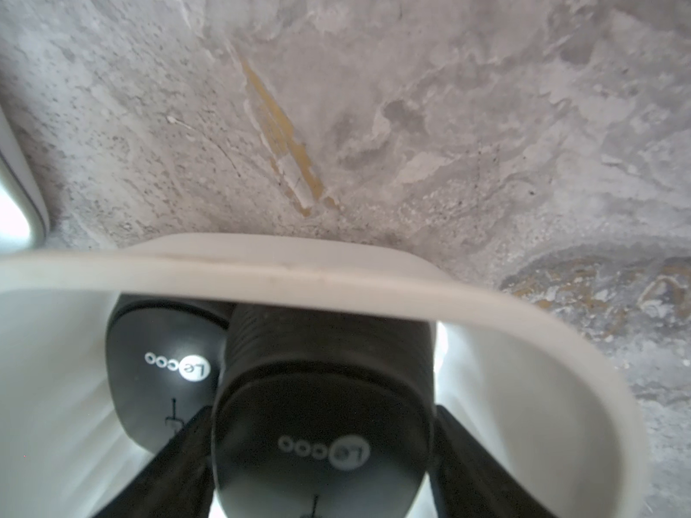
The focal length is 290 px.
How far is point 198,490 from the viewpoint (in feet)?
0.253

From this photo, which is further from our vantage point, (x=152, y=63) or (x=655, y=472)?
(x=655, y=472)

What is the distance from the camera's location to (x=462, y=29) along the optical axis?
0.306 ft

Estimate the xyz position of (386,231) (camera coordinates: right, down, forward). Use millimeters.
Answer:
(15, -10, 112)

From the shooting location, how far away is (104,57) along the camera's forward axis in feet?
0.295

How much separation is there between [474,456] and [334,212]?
0.260 ft

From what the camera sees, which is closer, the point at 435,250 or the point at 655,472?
the point at 435,250

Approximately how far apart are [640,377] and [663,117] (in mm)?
101

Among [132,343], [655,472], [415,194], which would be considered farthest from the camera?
[655,472]

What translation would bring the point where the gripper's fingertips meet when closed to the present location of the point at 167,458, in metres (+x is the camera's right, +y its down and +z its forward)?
(-0.036, -0.005, -0.029)

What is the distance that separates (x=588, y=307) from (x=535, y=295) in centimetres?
2.3

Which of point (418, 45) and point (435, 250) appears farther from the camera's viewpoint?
point (435, 250)

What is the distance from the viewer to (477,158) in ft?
0.346

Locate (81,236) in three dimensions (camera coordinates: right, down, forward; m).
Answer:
(-0.106, -0.008, 0.108)

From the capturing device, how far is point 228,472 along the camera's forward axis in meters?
0.072

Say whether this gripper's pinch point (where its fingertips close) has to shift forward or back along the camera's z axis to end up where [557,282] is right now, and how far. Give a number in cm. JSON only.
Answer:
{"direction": "forward", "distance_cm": 2.6}

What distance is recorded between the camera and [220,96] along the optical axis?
9.6 centimetres

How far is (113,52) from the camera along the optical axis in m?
0.090

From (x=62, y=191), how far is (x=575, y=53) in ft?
0.606

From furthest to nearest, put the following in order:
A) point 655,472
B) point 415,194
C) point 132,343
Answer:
point 655,472
point 415,194
point 132,343

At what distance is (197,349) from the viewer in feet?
0.282

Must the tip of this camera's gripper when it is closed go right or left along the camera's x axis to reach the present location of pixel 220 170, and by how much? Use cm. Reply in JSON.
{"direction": "left", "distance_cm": 4.0}

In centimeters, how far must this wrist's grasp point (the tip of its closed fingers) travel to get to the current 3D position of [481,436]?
5.7

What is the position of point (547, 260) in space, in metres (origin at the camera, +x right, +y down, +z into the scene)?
(0.078, 0.000, 0.118)

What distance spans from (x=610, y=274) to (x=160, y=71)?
180 millimetres

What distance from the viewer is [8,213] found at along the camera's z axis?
90mm
